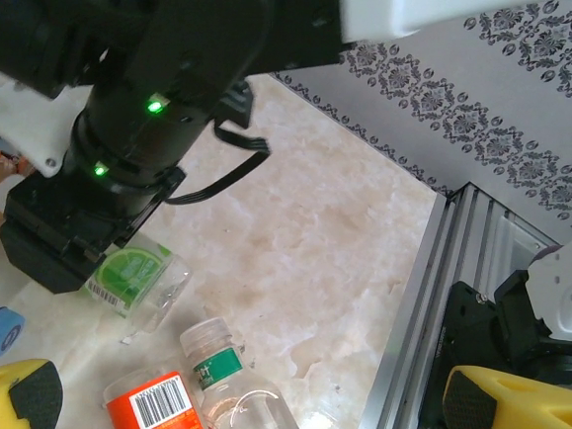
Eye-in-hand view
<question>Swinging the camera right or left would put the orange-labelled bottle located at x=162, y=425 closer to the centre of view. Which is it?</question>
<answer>left</answer>
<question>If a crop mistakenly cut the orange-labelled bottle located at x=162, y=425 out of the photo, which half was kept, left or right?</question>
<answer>right</answer>
